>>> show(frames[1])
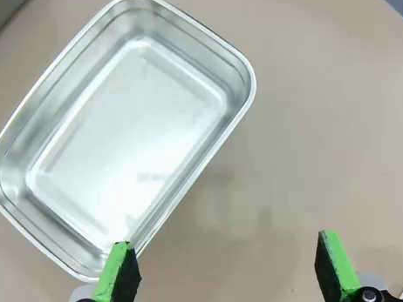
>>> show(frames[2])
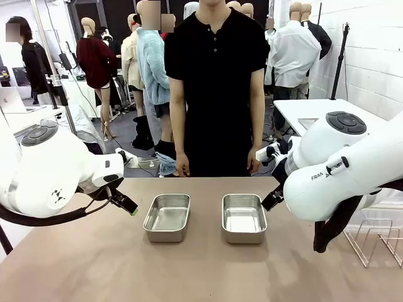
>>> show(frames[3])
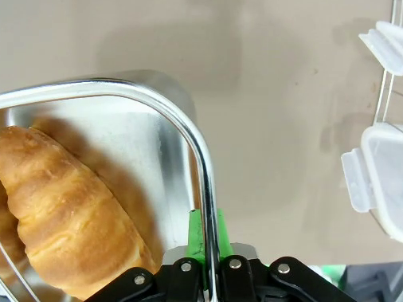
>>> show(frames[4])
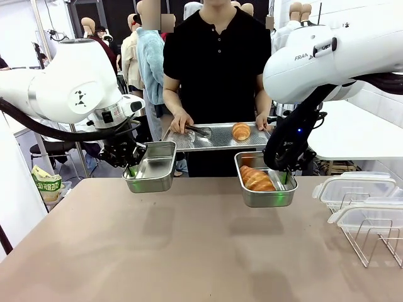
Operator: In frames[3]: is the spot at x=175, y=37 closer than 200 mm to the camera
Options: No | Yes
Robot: No
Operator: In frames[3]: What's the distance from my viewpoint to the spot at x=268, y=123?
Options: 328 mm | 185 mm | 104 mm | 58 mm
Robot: 328 mm
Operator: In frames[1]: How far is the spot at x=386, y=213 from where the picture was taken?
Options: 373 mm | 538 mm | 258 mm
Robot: 258 mm
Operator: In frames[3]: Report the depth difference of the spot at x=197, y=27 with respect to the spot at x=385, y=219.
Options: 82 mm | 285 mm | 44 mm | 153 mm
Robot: 82 mm
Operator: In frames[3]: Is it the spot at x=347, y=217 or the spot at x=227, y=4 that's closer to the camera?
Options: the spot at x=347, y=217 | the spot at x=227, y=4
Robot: the spot at x=227, y=4
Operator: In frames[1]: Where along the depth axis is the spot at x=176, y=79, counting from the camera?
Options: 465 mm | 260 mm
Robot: 260 mm
